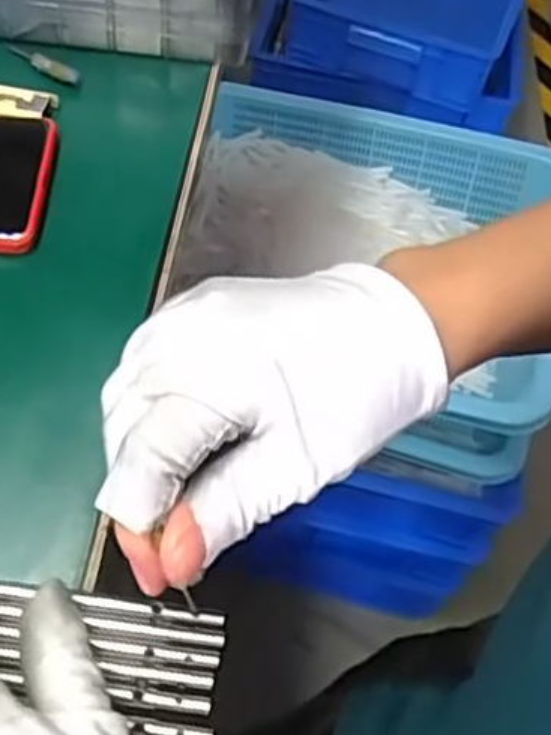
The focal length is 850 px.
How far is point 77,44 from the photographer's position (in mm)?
415

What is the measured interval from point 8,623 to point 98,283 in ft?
0.447

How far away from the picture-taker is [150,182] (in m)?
0.385

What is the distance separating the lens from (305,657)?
0.983 metres

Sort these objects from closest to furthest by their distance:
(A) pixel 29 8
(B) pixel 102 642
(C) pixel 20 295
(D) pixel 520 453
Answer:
1. (B) pixel 102 642
2. (C) pixel 20 295
3. (A) pixel 29 8
4. (D) pixel 520 453

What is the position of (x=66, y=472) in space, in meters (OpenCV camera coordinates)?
(-0.075, 0.036, 0.309)

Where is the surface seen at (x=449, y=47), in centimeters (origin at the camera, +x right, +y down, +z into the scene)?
(24.2, -44.0, 114.9)

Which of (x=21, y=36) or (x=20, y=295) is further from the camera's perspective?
(x=21, y=36)

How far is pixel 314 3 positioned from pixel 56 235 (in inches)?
35.17

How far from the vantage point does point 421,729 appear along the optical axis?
40.3 cm

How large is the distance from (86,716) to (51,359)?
0.132 meters

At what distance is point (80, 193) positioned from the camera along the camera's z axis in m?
0.376

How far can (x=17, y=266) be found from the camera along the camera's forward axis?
35.1cm

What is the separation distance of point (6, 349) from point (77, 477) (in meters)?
0.061

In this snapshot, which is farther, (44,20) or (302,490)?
(44,20)

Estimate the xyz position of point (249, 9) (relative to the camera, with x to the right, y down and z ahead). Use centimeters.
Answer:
(-1.1, -17.7, 40.2)

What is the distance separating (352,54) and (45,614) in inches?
40.99

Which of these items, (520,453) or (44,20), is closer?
(44,20)

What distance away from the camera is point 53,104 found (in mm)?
393

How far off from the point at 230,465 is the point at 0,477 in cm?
9.7

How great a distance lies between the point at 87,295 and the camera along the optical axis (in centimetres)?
34.8

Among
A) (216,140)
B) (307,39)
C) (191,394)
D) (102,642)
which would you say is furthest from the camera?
(307,39)

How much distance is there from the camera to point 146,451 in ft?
0.794
